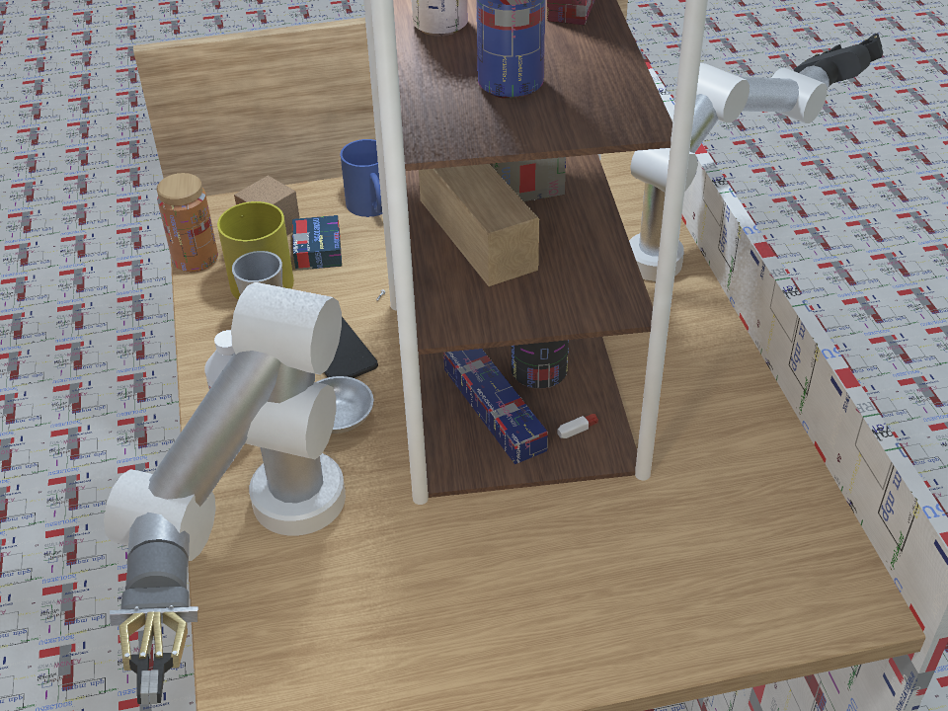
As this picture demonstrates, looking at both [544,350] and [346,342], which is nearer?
[544,350]

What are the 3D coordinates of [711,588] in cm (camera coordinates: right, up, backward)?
(26.4, -25.8, -133.3)

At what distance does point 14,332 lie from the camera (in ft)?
9.975

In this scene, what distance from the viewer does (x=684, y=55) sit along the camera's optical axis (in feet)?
3.494

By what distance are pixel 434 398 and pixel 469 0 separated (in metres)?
0.499

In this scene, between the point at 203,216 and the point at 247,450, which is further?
the point at 203,216

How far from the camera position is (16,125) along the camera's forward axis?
3756 millimetres

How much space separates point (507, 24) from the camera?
1132 millimetres

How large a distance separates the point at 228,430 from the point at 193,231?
1.667 ft

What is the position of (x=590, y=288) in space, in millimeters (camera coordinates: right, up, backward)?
(130, 74, -1340)

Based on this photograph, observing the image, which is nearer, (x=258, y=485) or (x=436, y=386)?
(x=258, y=485)

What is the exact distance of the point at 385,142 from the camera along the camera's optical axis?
1.087 meters

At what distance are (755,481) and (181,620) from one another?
686 millimetres

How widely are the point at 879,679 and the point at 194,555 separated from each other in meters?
0.808

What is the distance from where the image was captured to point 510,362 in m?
1.595

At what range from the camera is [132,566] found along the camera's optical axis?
125.1 cm

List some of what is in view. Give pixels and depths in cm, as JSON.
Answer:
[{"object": "box", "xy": [316, 242], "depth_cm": 175.5}, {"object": "jar", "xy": [187, 222], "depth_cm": 169.5}]

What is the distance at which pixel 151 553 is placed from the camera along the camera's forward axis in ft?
4.116
